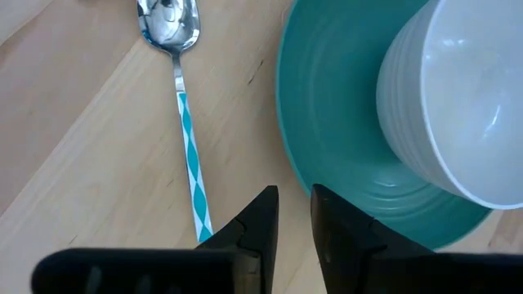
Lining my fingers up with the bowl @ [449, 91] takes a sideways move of fourteen centimetres to the right.
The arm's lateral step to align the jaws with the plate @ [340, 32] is five centimetres to the right.
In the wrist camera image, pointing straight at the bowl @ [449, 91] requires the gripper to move up.
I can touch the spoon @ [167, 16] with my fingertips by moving seven centimetres to the left, eight centimetres up and nine centimetres forward.
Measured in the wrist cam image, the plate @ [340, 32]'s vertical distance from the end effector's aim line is seven centimetres up.
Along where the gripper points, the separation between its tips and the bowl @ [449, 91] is twelve centimetres.
